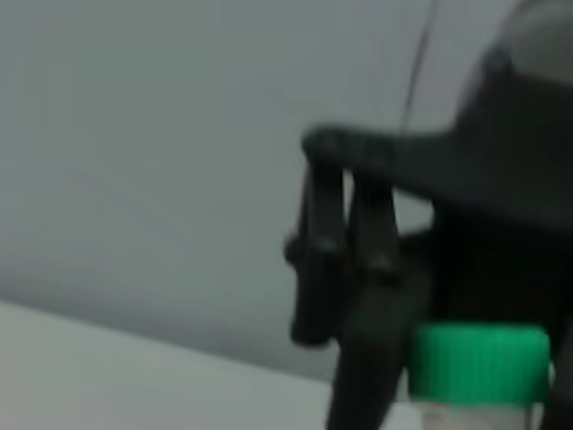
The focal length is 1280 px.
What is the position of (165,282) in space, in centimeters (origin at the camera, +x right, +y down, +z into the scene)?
(-7.5, 4.2, 80.0)

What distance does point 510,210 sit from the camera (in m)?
0.30

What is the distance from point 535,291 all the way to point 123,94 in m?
0.50

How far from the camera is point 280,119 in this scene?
0.77 meters

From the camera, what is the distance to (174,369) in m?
0.75

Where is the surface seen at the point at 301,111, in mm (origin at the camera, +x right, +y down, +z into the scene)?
(9, -62, 773)

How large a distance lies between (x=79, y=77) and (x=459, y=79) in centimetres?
22.6

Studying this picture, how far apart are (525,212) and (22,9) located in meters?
0.52

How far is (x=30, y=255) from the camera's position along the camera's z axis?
0.80 m

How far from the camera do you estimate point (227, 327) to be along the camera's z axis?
2.653 feet

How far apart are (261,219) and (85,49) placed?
0.15 meters

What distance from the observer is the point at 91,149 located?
30.64 inches

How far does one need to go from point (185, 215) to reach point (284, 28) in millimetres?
129

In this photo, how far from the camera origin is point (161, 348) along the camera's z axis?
30.67 inches

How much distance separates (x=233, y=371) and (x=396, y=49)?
21.4cm

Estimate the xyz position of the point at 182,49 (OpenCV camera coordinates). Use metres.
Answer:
(-0.061, -0.098, 0.763)

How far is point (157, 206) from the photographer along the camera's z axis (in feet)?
2.58

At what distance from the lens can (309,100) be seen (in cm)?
77.2
